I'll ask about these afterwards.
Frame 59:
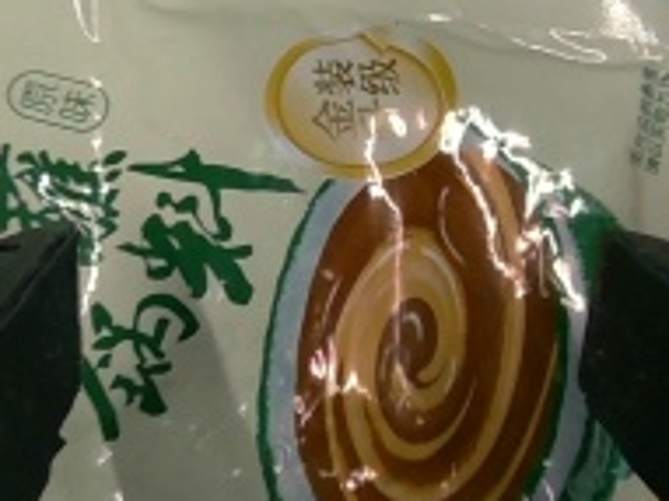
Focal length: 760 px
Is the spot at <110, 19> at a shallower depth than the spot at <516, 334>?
no
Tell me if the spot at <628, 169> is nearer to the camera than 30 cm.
yes
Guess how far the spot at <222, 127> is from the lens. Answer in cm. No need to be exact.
12 cm or so.
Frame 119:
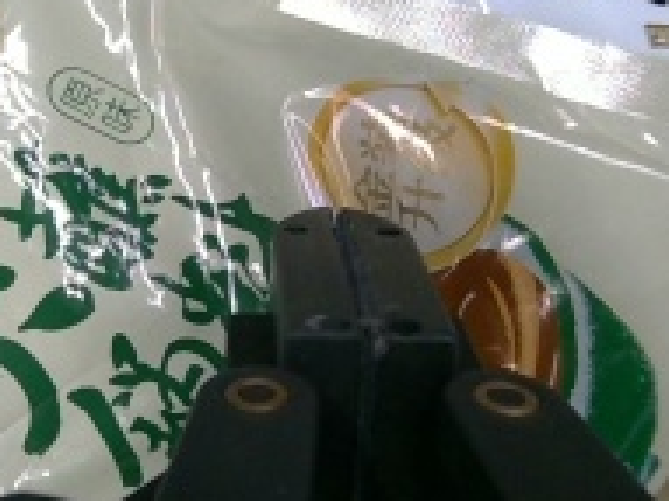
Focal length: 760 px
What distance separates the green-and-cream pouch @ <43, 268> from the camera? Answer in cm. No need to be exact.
11 cm from the camera.
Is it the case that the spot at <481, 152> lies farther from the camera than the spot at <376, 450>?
yes
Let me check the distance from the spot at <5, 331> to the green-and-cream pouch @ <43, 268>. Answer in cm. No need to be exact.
Estimated: 1 cm.
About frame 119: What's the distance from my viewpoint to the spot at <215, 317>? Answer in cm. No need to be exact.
The camera is 10 cm from the spot at <215, 317>.
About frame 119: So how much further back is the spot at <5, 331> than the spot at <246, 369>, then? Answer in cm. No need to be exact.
Close to 3 cm.
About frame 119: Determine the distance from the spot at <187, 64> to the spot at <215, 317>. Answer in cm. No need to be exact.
Around 5 cm, point to point.
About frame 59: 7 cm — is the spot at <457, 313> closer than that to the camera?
no
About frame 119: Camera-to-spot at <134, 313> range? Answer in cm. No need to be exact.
Estimated at 11 cm.
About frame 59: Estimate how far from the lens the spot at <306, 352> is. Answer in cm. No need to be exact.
The depth is 11 cm.
